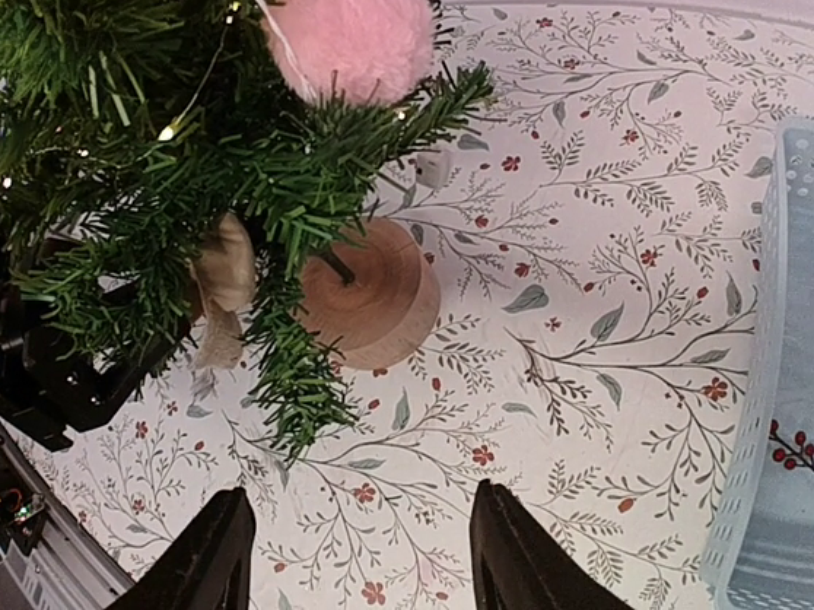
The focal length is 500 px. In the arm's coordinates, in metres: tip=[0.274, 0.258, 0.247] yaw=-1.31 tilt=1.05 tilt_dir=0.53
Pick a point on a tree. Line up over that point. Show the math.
Tree: at (92, 40)
Going straight down, the gripper lands at: (516, 515)
Gap right in the image ≈ -0.036 m
Gap up in the image ≈ 0.093 m
Image right, in the arm's axes = (cos(yaw), sin(yaw)) = (cos(-1.31), sin(-1.31)) = (0.258, -0.966)
Image up, in the arm's axes = (-sin(yaw), cos(yaw)) = (0.966, 0.258)
Move = gap right × image right + gap up × image up = -0.036 × (0.258, -0.966) + 0.093 × (0.966, 0.258) = (0.081, 0.059) m
Target = tip + move = (0.274, 0.258) + (0.081, 0.059) = (0.355, 0.317) m
Length of the move = √(0.081² + 0.059²) = 0.100 m
Lined up before moving (within 0.02 m)? 0.100 ≥ 0.02, so no
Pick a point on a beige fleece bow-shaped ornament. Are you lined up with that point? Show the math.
Beige fleece bow-shaped ornament: at (225, 267)
Going straight down, the gripper lands at: (516, 515)
Gap right in the image ≈ -0.085 m
Gap up in the image ≈ 0.107 m
Image right, in the arm's axes = (cos(yaw), sin(yaw)) = (cos(-1.31), sin(-1.31)) = (0.258, -0.966)
Image up, in the arm's axes = (-sin(yaw), cos(yaw)) = (0.966, 0.258)
Move = gap right × image right + gap up × image up = -0.085 × (0.258, -0.966) + 0.107 × (0.966, 0.258) = (0.081, 0.110) m
Target = tip + move = (0.274, 0.258) + (0.081, 0.110) = (0.355, 0.368) m
Length of the move = √(0.081² + 0.110²) = 0.137 m
Lined up (within 0.02 m)? 0.137 ≥ 0.02, so no
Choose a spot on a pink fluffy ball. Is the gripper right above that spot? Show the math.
Pink fluffy ball: at (355, 19)
Going straight down, the gripper lands at: (516, 515)
Gap right in the image ≈ 0.012 m (measured parallel to the ground, though from here the point appears left of the landing spot)
Gap up in the image ≈ 0.130 m
Image right, in the arm's axes = (cos(yaw), sin(yaw)) = (cos(-1.31), sin(-1.31)) = (0.258, -0.966)
Image up, in the arm's axes = (-sin(yaw), cos(yaw)) = (0.966, 0.258)
Move = gap right × image right + gap up × image up = 0.012 × (0.258, -0.966) + 0.130 × (0.966, 0.258) = (0.129, 0.022) m
Target = tip + move = (0.274, 0.258) + (0.129, 0.022) = (0.403, 0.280) m
Length of the move = √(0.129² + 0.022²) = 0.131 m
Lined up (within 0.02 m)? 0.131 ≥ 0.02, so no
